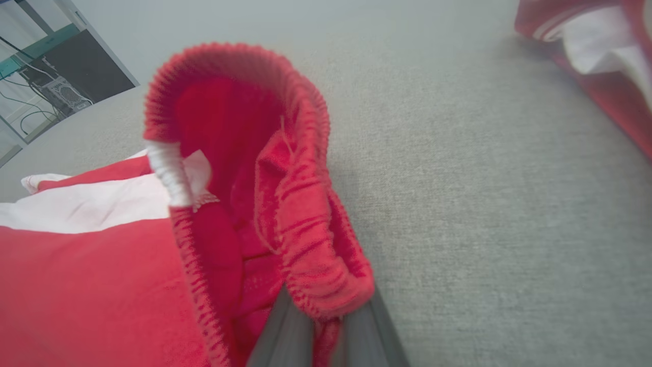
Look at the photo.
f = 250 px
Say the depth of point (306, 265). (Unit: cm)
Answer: 6.7 centimeters
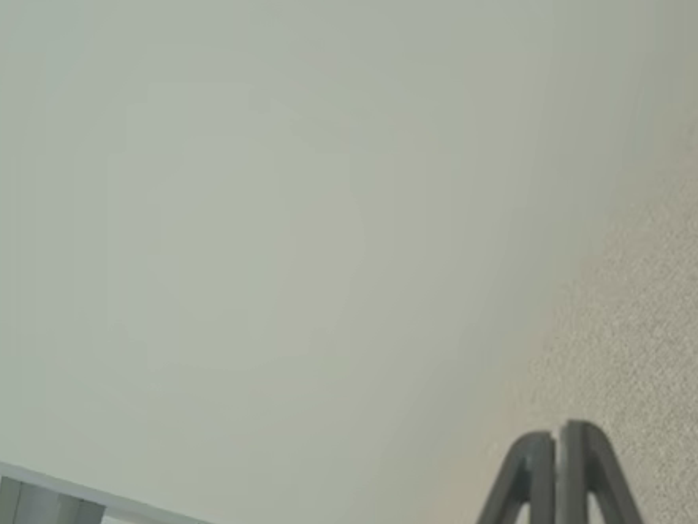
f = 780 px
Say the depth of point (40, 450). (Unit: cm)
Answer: 102.0 centimeters
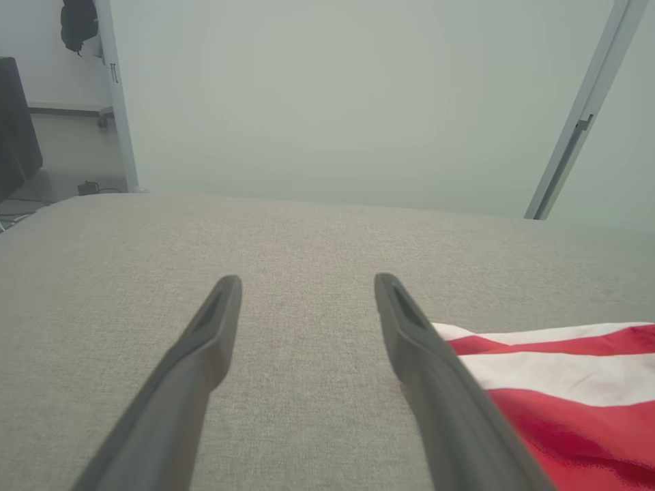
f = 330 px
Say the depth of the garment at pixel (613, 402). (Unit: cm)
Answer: 22.2 centimeters
